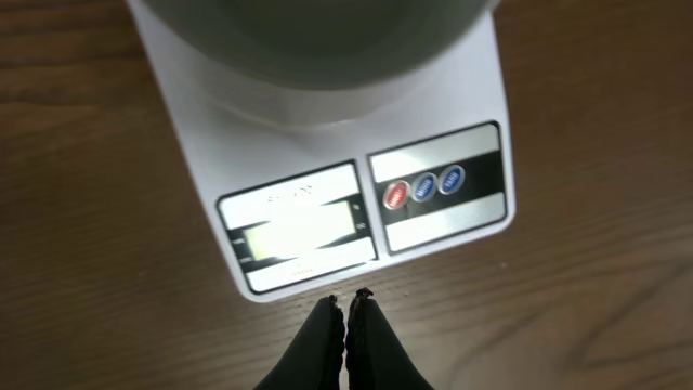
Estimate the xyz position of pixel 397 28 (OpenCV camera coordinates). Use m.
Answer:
(0.019, -0.065, 0.136)

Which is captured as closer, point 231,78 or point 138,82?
point 231,78

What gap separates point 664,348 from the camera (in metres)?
0.240

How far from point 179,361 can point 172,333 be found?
0.058ft

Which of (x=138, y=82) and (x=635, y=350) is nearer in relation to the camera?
(x=138, y=82)

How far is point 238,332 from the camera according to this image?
197mm

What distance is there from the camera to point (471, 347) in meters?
0.219

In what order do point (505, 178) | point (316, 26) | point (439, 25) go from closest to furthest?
point (439, 25), point (316, 26), point (505, 178)

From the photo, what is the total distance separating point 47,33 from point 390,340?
0.199m

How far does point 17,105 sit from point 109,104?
1.56 inches

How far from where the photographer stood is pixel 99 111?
0.167 m

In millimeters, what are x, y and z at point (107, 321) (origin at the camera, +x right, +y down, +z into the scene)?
(-129, 67, 186)

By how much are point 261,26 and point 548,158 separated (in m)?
0.170

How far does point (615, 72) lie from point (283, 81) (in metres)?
0.203

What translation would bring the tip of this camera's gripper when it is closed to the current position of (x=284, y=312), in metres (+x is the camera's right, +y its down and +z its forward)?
(-0.036, 0.032, 0.103)

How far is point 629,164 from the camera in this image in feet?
0.692

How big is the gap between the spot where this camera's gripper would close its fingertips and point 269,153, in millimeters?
90

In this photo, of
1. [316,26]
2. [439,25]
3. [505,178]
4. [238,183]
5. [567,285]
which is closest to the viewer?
[439,25]

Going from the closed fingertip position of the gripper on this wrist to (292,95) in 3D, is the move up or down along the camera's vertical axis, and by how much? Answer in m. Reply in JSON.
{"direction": "up", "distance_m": 0.072}

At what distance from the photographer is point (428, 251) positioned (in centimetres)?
18.8

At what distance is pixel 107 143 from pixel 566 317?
284 millimetres

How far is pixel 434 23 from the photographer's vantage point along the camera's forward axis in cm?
12.1

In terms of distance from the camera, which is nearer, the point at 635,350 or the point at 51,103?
the point at 51,103

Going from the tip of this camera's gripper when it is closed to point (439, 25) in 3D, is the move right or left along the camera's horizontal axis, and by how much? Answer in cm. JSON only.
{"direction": "right", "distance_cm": 3.1}

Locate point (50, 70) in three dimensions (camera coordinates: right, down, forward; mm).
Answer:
(-139, -58, 161)

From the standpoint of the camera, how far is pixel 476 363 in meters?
0.222

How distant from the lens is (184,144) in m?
0.154
